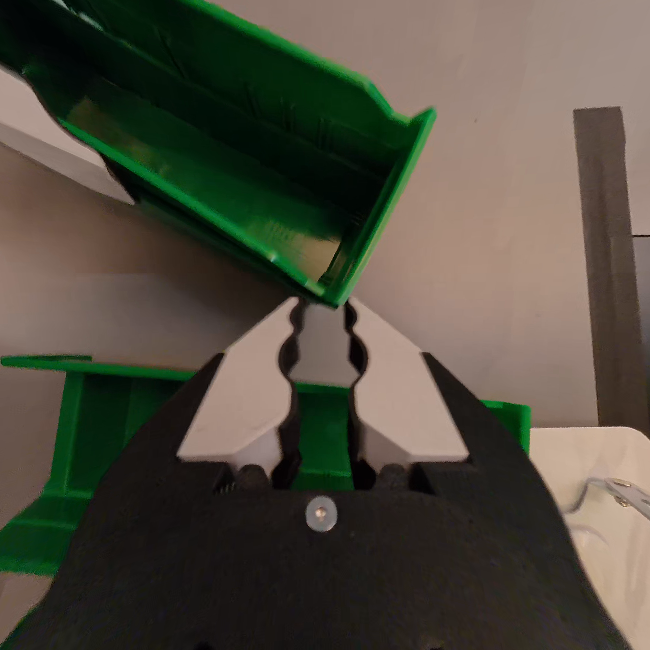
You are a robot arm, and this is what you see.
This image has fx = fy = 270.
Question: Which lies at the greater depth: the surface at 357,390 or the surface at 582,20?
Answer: The surface at 582,20.

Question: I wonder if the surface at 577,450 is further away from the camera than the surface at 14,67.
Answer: Yes.

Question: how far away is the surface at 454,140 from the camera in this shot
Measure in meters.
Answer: 0.266m.

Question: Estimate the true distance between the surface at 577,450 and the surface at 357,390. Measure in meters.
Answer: 0.286m.

